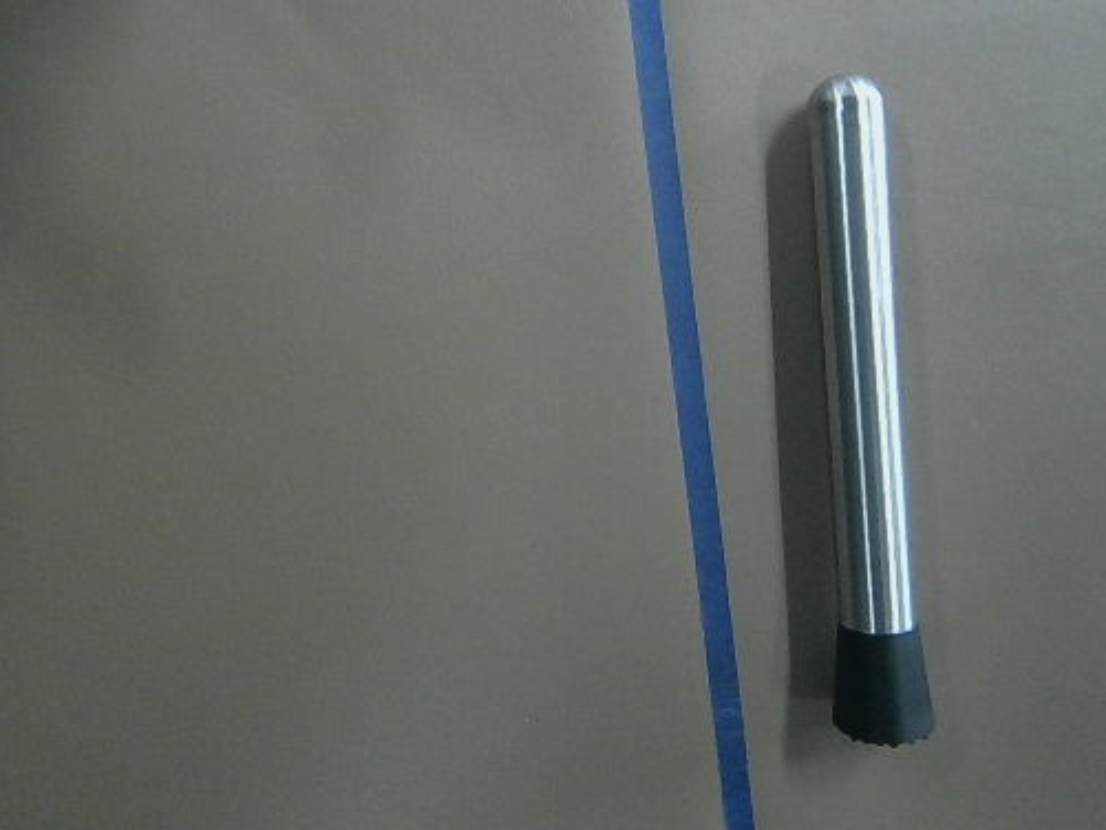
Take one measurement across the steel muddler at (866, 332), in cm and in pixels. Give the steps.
Real span ~ 21.1 cm
Edge pixels: (856, 78), (884, 744)
Apparent span = sqrt((884 - 856)**2 + (744 - 78)**2) = 667 px
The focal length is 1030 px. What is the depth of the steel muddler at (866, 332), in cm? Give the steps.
Distance from the camera = focal length * real span / apparent span = 1030 * 21.1 / 667 = 32.6 cm
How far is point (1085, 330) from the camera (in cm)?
34.0
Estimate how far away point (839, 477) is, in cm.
33.2
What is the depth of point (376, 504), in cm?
33.5
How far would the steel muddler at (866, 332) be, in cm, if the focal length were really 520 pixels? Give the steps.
Distance from the camera = focal length * real span / apparent span = 520 * 21.1 / 667 = 16.4 cm
